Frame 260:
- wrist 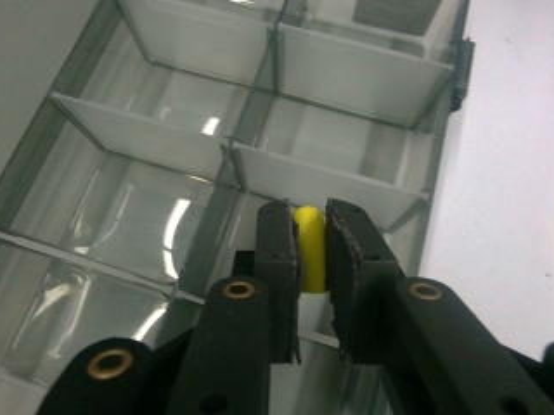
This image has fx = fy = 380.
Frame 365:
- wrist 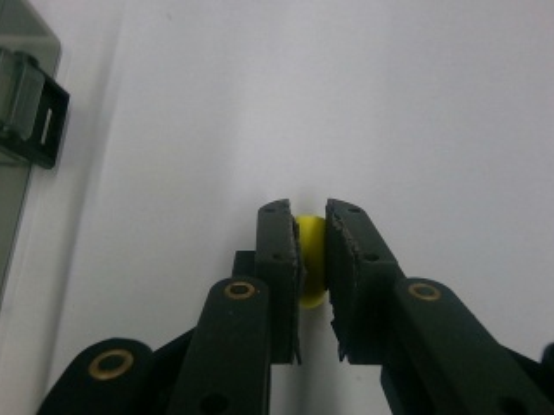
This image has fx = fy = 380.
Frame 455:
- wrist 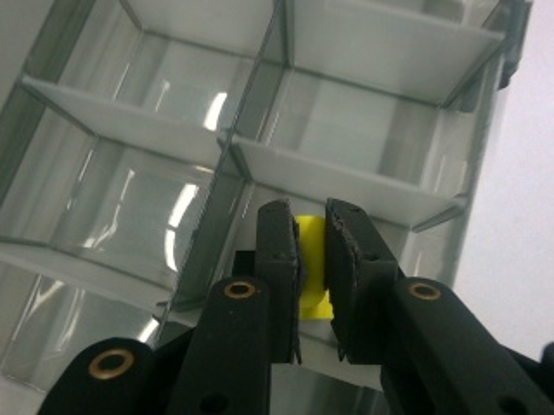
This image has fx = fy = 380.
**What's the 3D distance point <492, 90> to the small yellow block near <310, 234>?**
About 0.063 m

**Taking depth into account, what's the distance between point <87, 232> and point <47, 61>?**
About 0.060 m

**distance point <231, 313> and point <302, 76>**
About 0.110 m

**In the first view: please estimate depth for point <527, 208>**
About 0.157 m

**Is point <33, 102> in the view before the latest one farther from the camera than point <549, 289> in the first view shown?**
Nope

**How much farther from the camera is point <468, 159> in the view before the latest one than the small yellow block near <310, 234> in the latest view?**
0.031 m

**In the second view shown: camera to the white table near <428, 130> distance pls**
About 0.132 m

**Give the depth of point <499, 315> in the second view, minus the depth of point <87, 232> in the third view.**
-0.022 m

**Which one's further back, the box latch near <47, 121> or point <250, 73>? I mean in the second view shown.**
Point <250, 73>

